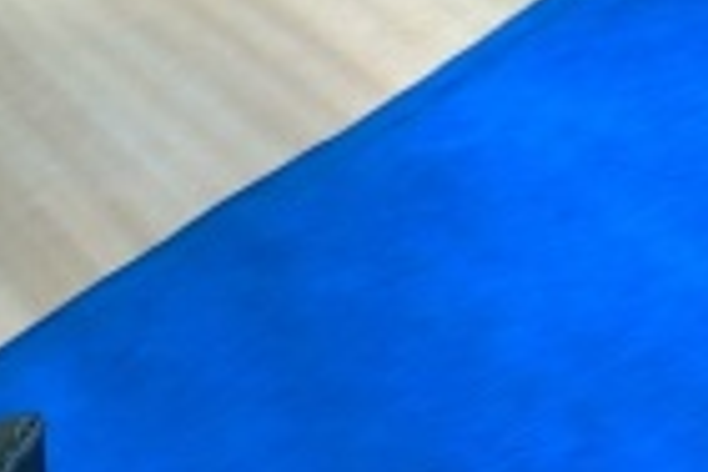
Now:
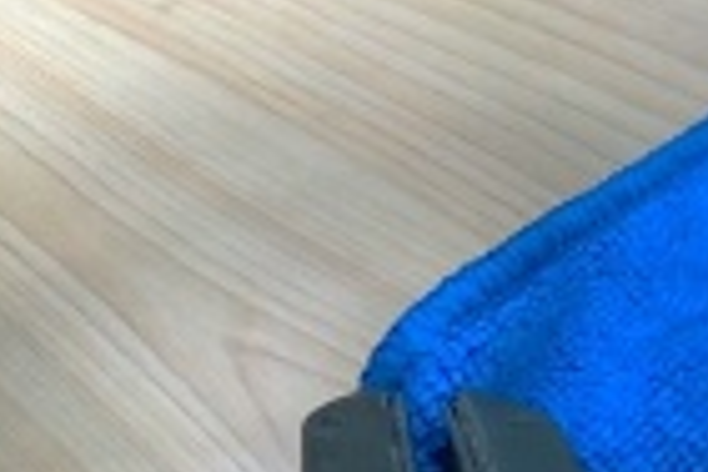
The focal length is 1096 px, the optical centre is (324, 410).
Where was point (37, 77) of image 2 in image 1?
out of view
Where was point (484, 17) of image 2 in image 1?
[220, 51]
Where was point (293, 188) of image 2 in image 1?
out of view
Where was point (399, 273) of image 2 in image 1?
out of view
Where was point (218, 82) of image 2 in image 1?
out of view
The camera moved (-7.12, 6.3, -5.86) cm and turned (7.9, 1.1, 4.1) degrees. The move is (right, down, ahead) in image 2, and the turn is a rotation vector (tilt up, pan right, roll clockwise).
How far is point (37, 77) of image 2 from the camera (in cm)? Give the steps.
Match in image 1: out of view, so can't triangulate
Estimated depth ≈ 29.7 cm
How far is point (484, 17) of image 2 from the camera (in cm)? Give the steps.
Match in image 1: (220, 51)
Lens distortion: small
With the camera's turn undone = (220, 51) rotated by (-7.9, -1.1, -4.1) degrees = (183, 220)
Parallax in x = 183 - 484 = -301 px
Pixels from centre = 183 - 324 = -141 px
Depth = (focal length * move right - pixels from centre * move ahead) / parallax = (1096 * (-7.12) - (-141) * (-5.86)) / (-301) = (-7803.52 - 826.26) / (-301) = -8629.78 / (-301) = 28.7 cm
